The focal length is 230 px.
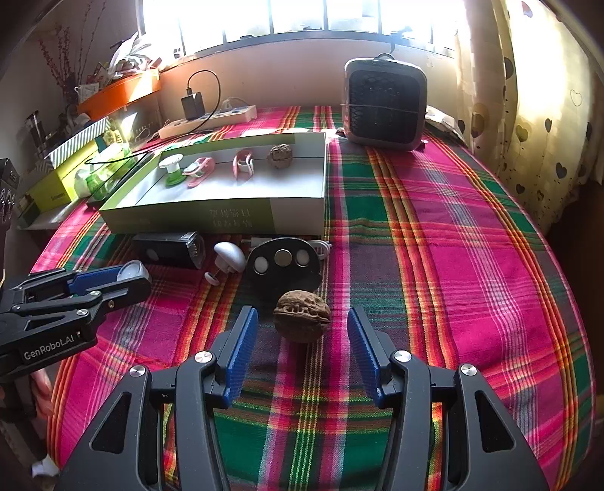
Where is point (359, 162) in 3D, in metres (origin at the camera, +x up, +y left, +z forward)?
(0.111, -0.073, 0.264)

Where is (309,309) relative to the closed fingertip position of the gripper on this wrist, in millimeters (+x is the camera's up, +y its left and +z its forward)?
(8, -4, -14)

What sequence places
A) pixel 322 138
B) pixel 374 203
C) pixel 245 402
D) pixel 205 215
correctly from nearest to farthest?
1. pixel 245 402
2. pixel 205 215
3. pixel 374 203
4. pixel 322 138

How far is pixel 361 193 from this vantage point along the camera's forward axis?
0.218 meters

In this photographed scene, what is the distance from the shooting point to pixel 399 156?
277 mm

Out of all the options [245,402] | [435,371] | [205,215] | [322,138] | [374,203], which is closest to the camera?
[435,371]

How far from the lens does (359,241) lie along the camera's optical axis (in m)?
0.174

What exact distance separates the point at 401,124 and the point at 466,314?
246 millimetres

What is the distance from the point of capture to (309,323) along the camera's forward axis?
0.112m

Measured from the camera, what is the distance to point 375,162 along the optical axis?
0.263 m

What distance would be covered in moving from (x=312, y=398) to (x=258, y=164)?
25.6 centimetres

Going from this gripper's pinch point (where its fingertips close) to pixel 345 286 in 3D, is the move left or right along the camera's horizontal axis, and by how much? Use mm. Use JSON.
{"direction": "right", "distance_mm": 29}

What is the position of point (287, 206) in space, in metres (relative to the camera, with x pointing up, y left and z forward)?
(0.032, 0.009, 0.160)

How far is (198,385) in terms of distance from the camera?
6.1 cm

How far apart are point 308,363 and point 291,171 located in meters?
0.202

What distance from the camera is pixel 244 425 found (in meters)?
0.093

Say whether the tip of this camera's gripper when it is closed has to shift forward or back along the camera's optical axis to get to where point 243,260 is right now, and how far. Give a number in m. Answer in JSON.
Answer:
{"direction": "forward", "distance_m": 0.023}

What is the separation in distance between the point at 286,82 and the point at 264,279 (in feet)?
1.898

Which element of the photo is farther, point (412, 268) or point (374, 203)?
point (374, 203)

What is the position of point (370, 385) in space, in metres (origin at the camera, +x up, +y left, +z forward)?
(-0.049, -0.026, 0.073)

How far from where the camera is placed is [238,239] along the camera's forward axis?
0.605ft

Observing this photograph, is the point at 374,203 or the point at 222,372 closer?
the point at 222,372

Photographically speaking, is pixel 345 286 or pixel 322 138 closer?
pixel 345 286

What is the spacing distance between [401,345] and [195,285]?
0.468ft

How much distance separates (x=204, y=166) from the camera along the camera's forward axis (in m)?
0.258

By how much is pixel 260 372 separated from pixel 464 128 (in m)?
0.579

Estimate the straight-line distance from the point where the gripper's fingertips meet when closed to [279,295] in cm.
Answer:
1.9
